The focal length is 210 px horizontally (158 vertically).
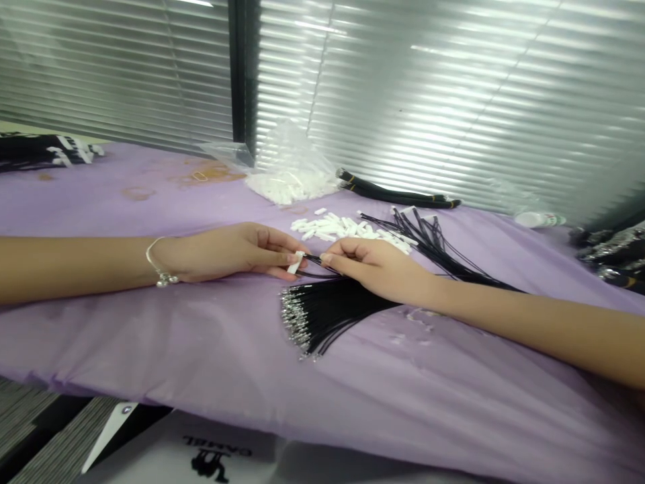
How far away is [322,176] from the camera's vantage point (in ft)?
1.68

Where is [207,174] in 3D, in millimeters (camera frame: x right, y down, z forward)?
(-261, -204, 465)

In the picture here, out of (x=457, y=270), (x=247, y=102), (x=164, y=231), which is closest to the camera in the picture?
(x=164, y=231)

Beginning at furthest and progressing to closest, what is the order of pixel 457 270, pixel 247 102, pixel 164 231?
pixel 247 102, pixel 457 270, pixel 164 231

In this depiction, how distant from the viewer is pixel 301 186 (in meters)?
0.45

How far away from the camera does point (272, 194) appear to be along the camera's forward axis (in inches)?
15.82

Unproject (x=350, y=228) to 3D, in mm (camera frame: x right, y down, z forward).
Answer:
(45, -29, 344)

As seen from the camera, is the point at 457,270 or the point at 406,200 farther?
the point at 406,200

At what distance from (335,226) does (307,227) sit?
47 millimetres

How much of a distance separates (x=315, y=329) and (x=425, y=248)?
244 mm

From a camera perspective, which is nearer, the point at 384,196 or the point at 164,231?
the point at 164,231

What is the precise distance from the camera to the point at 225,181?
1.462 ft

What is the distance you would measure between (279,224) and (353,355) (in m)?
0.24

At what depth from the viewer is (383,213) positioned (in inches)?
17.82

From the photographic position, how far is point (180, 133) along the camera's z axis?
1.867 ft

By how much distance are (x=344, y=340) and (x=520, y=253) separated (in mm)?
406

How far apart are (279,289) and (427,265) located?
0.21 metres

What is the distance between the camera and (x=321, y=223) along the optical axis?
33.8cm

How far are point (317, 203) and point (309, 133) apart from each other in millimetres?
297

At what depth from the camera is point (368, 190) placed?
1.745ft

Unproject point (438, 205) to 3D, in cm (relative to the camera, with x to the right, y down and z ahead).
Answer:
(30.0, -12.7, 56.4)

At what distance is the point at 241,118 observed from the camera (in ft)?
1.66
